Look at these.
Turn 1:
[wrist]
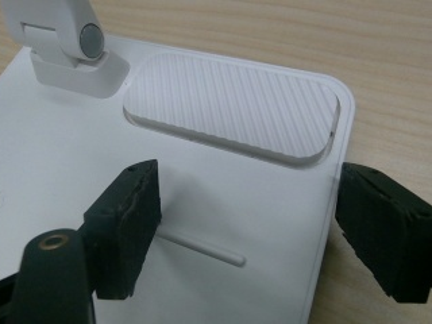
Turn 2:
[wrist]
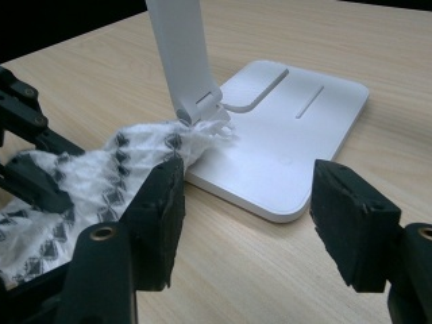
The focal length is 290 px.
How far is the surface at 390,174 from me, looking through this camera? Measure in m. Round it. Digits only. 0.20
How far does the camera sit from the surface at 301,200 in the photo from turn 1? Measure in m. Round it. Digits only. 0.09
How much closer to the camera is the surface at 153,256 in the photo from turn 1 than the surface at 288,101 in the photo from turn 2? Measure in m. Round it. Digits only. 0.16
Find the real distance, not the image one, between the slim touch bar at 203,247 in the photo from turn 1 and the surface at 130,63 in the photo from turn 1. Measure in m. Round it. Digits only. 0.09
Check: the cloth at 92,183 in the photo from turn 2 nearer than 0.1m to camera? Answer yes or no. no
